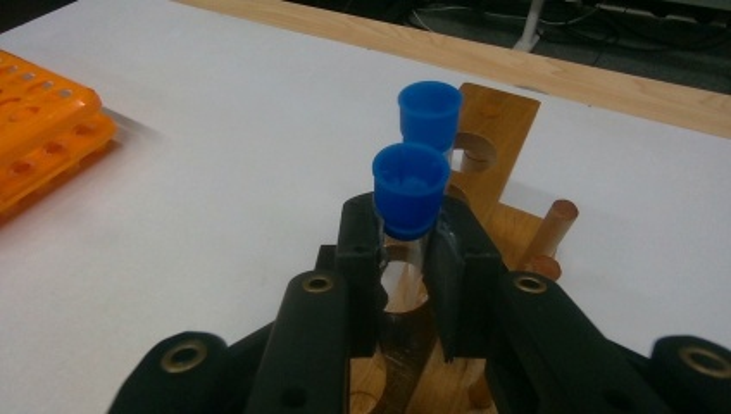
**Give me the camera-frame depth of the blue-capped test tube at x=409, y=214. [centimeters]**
7.4

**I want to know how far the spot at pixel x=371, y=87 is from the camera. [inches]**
12.6

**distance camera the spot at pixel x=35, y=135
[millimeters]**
228

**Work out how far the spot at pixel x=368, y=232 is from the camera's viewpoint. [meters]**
0.080

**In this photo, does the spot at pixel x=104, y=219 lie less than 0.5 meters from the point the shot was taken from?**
Yep.

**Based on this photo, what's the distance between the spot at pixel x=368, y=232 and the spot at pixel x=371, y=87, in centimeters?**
26.4

